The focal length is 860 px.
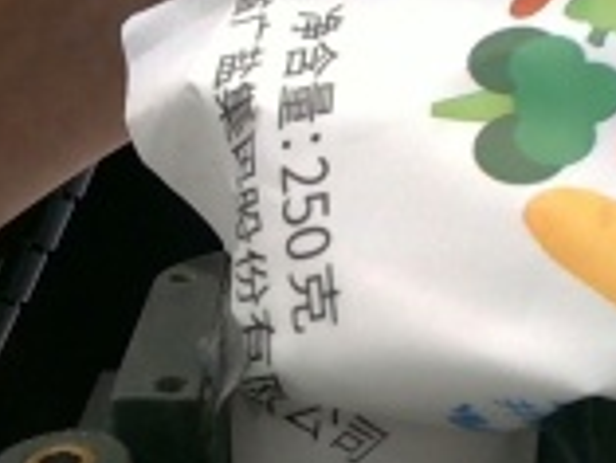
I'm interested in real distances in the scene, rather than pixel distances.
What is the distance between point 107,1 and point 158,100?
62 millimetres

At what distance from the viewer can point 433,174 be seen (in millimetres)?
79

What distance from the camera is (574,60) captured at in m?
0.079

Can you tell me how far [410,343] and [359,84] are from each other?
0.98 inches

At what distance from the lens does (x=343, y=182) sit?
0.081 metres

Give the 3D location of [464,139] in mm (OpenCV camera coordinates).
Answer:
(14, -8, 79)

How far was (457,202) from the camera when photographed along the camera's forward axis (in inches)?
3.08

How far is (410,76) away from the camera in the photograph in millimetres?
82

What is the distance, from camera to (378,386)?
8.0 centimetres

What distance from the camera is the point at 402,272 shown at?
79mm

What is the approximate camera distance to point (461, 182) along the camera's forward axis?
7.8 cm

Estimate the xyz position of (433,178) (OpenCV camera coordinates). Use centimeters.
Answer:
(1.1, -0.5, 7.9)

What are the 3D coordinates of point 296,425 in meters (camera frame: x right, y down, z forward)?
(-0.001, 0.020, 0.089)

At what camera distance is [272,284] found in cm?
8.2

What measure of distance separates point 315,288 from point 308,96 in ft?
0.061
